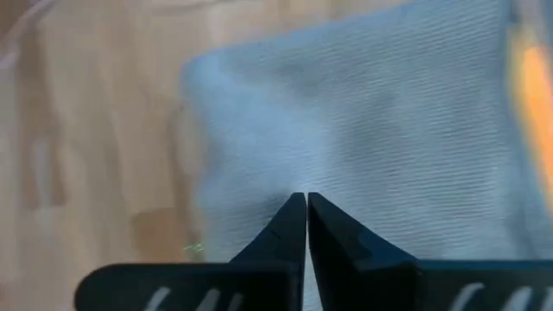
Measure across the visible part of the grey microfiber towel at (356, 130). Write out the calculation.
Actual size ≈ 21.5 cm
Edge pixels: (205, 131), (520, 129)
Apparent size = √((520 − 205)² + (131 − 129)²) = 315 px
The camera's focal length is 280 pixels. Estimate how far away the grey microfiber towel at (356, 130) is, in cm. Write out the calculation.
Distance from the camera = focal length × actual size ÷ apparent size = 280 × 21.5 ÷ 315 = 19.1 cm
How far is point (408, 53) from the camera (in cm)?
19.0
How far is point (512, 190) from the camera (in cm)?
18.0
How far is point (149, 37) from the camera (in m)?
0.21
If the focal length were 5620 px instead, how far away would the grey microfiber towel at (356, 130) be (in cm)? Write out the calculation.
Distance from the camera = focal length × actual size ÷ apparent size = 5620 × 21.5 ÷ 315 = 383.6 cm
